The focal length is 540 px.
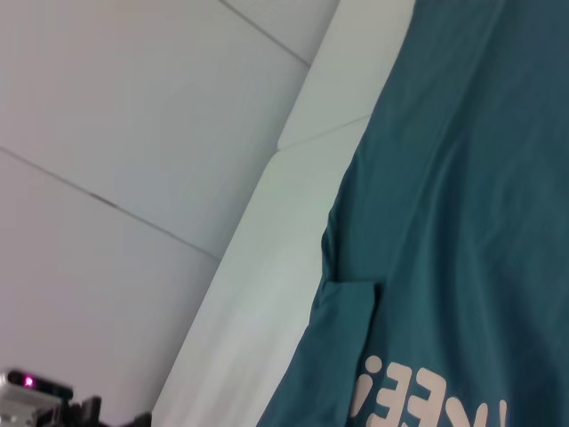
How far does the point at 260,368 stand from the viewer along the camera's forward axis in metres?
0.61

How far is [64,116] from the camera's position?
2.808 ft

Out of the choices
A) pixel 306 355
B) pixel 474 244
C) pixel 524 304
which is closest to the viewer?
pixel 524 304

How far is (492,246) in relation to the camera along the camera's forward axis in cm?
39.0

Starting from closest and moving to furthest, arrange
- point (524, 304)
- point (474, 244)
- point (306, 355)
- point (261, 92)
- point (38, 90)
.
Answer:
point (524, 304) → point (474, 244) → point (306, 355) → point (38, 90) → point (261, 92)

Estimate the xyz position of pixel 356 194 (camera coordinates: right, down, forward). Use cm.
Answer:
(7.5, -2.4, 59.9)

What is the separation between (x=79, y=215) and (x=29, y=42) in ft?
0.90

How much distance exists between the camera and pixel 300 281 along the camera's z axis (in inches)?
24.74

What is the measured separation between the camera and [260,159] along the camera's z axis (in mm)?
987

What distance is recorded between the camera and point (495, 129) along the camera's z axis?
451 millimetres

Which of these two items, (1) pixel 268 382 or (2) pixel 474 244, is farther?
(1) pixel 268 382

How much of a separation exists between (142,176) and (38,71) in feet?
0.72

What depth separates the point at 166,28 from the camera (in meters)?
0.91

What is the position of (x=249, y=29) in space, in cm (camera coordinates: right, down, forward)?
(-7.2, -33.2, 96.7)

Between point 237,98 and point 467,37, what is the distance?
0.49 m

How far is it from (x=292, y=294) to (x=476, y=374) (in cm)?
30.5

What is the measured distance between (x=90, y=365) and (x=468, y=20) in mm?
743

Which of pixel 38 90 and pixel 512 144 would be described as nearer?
pixel 512 144

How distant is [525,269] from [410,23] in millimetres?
427

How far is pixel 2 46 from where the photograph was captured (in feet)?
2.68

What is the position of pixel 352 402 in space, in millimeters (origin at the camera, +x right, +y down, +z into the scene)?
(51, 151, 437)

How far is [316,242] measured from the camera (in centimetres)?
64.1

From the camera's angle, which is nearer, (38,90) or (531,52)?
(531,52)
